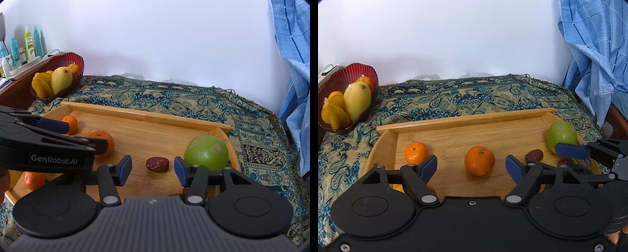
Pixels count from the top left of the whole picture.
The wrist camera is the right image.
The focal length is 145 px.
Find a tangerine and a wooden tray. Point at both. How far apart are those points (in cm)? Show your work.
Tangerine: pixel (479, 160), depth ≈ 18.0 cm
Wooden tray: pixel (465, 120), depth ≈ 25.8 cm
Offset across the image ≈ 5.7 cm
Depth offset = 25.8 − 18.0 = 7.8 cm
Total distance = √(offset across the image² + depth offset²) = √(5.7² + 7.8²) = 9.7 cm
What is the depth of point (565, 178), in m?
0.078
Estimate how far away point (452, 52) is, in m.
0.459
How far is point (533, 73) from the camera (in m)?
0.570
